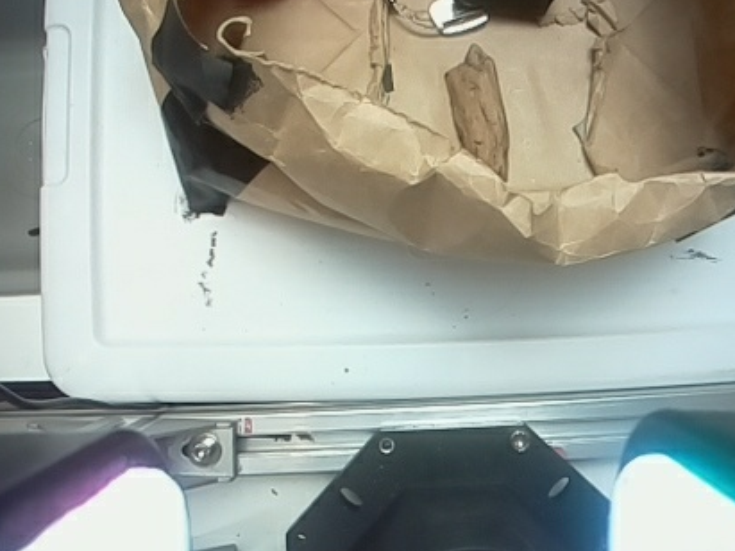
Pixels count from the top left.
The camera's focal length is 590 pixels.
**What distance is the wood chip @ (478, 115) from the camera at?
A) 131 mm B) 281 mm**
B)

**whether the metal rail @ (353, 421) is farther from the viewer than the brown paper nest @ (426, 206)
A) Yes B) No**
A)

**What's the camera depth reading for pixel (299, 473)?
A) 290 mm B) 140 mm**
A)

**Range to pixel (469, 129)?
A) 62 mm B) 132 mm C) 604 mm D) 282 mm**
D)

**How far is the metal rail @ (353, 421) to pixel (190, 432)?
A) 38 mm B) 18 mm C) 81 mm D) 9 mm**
C)

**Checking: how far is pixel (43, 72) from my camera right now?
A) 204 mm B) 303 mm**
B)

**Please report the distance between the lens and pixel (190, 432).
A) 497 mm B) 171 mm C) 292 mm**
C)

